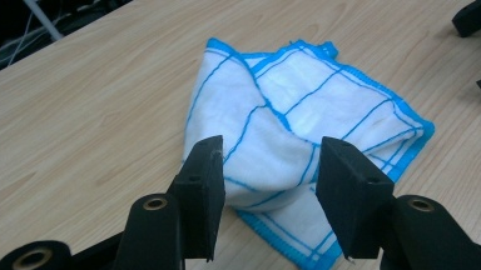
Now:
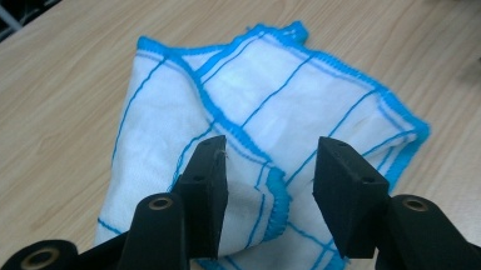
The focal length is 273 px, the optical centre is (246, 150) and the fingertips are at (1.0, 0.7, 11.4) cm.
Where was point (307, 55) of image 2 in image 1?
[338, 67]
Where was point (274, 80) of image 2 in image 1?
[311, 84]
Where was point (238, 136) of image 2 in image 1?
[282, 122]
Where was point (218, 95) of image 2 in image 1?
[267, 89]
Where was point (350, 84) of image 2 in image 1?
[372, 92]
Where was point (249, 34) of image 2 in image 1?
[292, 46]
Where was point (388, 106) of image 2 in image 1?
[402, 112]
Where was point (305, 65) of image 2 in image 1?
[336, 75]
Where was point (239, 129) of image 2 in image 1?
[283, 116]
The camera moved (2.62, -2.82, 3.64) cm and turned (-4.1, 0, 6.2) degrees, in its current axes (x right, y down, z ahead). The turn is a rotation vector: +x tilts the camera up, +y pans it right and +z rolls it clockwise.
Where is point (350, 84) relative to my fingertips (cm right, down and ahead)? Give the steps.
Same point in image 1: (372, 92)
Lens distortion: small
Without the rotation = (372, 92) rotated by (4.1, 0, -6.2) degrees = (366, 58)
Disparity in y = 58 - 84 = -26 px
Pixels from centre = 58 - 150 = -92 px
Depth = (focal length * move down - pixels from centre * move ahead) / disparity = (273 * (-2.82) - (-92) * 3.64) / (-26) = (-769.86 - (-334.88)) / (-26) = -434.98 / (-26) = 16.7 cm
Right of the camera = (x - centre x) * depth / focal length = (350 - 246) * 16.7 / 273 = 6.4 cm
Down from the camera = (y - centre y) * depth / focal length = (84 - 150) * 16.7 / 273 = -4.0 cm
From the fingertips = (right, down, depth) - fingertips = (6.4, -4.0, 16.7) - (1.0, 0.7, 11.4) = (5.4, -4.7, 5.3) cm
If I closed now, would that point be between the fingertips? no
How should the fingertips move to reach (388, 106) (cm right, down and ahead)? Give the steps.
Same point in image 1: (402, 112)
Lens distortion: small
Without the rotation = (402, 112) rotated by (4.1, 0, -6.2) degrees = (398, 75)
Disparity in y = 75 - 106 = -31 px
Pixels from centre = 75 - 150 = -75 px
Depth = (focal length * move down - pixels from centre * move ahead) / disparity = (273 * (-2.82) - (-75) * 3.64) / (-31) = (-769.86 - (-273)) / (-31) = -496.86 / (-31) = 16.0 cm
Right of the camera = (x - centre x) * depth / focal length = (388 - 246) * 16.0 / 273 = 8.3 cm
Down from the camera = (y - centre y) * depth / focal length = (106 - 150) * 16.0 / 273 = -2.6 cm
From the fingertips = (right, down, depth) - fingertips = (8.3, -2.6, 16.0) - (1.0, 0.7, 11.4) = (7.3, -3.3, 4.6) cm
If I closed now, would that point be between the fingertips? no
